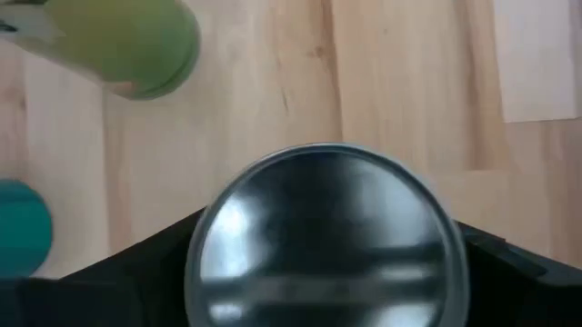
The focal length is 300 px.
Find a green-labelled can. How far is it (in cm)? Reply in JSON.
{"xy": [125, 41], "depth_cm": 11.5}
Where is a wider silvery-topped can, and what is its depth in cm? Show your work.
Location: (328, 248)
Opposite edges: (194, 235), (459, 235)
Size in the image = 459 - 194 = 265 px
Real size: about 6.5 cm
Depth = focal length * real size / size in the image = 300 * 6.5 / 265 = 7.4 cm
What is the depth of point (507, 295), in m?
0.065
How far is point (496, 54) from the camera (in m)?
0.169
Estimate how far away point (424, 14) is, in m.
0.170
